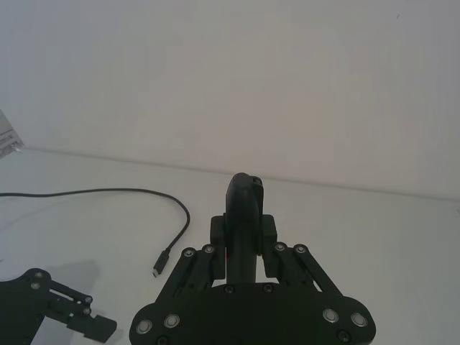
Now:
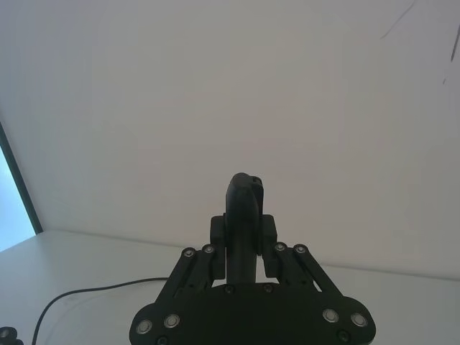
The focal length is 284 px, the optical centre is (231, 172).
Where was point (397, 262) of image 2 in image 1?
[333, 178]
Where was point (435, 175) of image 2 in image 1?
[377, 102]
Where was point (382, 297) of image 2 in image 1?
[320, 201]
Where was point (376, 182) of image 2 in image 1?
[330, 105]
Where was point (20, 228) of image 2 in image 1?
out of view
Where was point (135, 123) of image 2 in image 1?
[94, 17]
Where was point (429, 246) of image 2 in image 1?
[359, 165]
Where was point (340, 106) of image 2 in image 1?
[312, 27]
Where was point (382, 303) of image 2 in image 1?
[320, 204]
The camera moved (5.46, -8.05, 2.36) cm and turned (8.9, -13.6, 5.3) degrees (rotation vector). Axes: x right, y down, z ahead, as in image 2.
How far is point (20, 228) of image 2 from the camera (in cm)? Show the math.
In image 1: out of view, so can't triangulate
Depth ~ 85.2 cm
